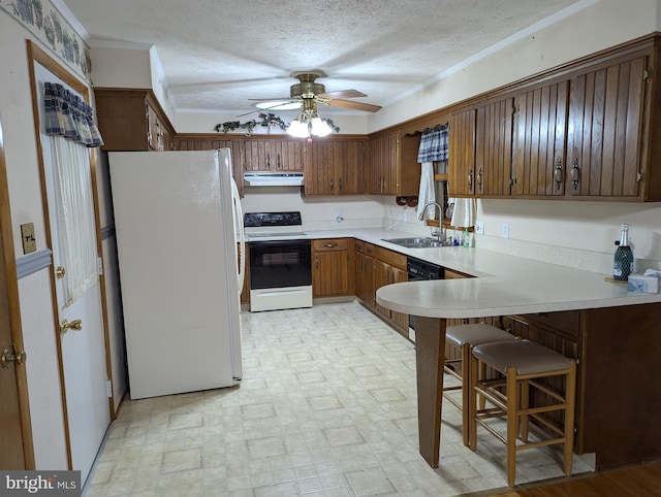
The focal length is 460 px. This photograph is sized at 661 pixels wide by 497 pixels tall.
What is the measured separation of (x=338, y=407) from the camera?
311 centimetres

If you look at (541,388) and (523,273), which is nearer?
(541,388)

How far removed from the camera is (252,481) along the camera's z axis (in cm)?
234

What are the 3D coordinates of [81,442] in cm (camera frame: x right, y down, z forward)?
(-124, 97, 229)

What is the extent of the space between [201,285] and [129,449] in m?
1.13

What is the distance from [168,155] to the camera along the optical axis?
10.3 feet

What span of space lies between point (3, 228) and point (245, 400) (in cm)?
214

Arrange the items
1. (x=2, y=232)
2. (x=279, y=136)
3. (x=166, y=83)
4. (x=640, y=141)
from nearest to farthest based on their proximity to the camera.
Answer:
(x=2, y=232) → (x=640, y=141) → (x=166, y=83) → (x=279, y=136)

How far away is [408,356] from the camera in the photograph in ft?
13.2

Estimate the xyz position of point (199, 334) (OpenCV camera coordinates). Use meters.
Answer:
(-0.95, 0.63, 3.35)

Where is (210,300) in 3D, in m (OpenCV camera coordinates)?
(-0.87, 0.38, 3.35)

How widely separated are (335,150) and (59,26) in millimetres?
3972

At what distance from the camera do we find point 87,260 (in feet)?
8.64

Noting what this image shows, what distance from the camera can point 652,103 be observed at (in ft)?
7.13

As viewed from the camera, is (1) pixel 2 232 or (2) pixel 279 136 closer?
(1) pixel 2 232

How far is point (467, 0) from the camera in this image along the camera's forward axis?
254 cm

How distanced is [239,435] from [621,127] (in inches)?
106

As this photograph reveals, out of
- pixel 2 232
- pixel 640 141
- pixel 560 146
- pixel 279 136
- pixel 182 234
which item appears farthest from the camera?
pixel 279 136

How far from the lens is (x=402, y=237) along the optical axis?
17.0 feet

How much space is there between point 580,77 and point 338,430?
8.12 feet

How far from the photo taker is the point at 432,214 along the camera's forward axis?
495 centimetres

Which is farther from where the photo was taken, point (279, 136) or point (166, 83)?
point (279, 136)

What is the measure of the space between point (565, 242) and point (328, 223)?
12.1 feet
